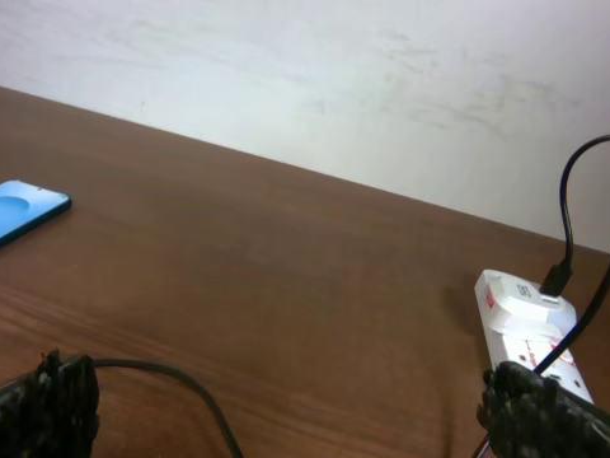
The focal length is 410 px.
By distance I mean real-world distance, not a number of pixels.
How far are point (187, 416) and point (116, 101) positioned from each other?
1.784 feet

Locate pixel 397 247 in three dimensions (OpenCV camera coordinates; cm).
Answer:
(10.8, 2.2, 48.6)

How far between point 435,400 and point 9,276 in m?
0.343

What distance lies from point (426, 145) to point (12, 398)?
0.575m

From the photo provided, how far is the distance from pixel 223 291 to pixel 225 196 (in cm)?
17.5

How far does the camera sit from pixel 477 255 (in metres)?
0.512

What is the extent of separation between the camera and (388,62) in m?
0.538

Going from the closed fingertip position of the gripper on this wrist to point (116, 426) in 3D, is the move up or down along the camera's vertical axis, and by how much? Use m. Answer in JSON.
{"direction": "down", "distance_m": 0.082}

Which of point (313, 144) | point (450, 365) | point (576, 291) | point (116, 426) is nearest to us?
point (116, 426)

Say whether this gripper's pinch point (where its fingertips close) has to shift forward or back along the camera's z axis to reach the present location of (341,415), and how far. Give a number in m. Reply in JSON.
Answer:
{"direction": "forward", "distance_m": 0.185}

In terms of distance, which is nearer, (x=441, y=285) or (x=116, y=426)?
(x=116, y=426)

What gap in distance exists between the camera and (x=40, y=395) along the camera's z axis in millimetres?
73

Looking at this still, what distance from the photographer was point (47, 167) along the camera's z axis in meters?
0.474

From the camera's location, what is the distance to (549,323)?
13.27 inches

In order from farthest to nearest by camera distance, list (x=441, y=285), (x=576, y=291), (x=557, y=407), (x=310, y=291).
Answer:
(x=576, y=291), (x=441, y=285), (x=310, y=291), (x=557, y=407)

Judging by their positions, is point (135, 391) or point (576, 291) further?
point (576, 291)

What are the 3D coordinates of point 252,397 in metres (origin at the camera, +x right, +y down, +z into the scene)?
(-0.036, 0.113, 0.276)

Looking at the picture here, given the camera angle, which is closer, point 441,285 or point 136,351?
point 136,351

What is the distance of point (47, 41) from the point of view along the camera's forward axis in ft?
2.001

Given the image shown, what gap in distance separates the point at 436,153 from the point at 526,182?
0.431 feet

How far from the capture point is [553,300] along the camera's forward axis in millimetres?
345

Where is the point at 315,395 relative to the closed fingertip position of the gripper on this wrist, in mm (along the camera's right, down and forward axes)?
(9, 82, 194)

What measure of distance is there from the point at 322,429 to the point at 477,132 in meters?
0.448

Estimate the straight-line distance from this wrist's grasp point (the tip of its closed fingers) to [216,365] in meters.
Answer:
0.216

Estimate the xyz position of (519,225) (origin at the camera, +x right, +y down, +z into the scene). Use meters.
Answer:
(0.315, -0.005, 0.610)

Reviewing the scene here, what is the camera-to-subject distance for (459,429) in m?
0.290

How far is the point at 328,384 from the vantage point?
0.299 metres
